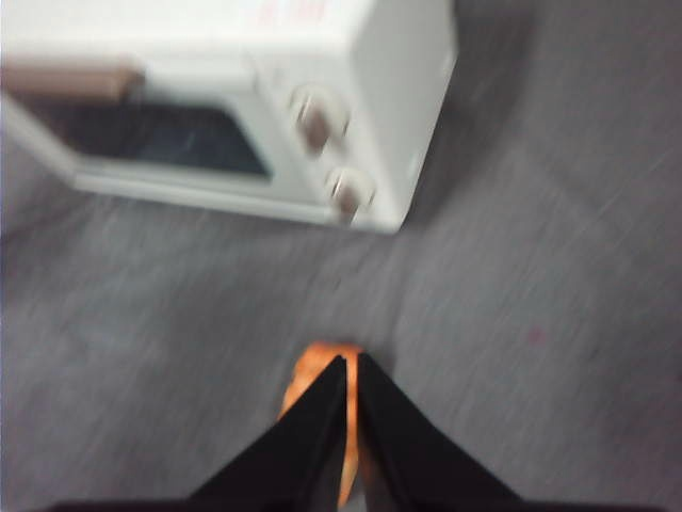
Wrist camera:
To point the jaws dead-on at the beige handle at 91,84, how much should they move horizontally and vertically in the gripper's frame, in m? 0.157m left; 0.062m up
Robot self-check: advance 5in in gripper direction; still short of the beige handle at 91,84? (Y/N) Y
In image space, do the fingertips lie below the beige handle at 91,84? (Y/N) Y
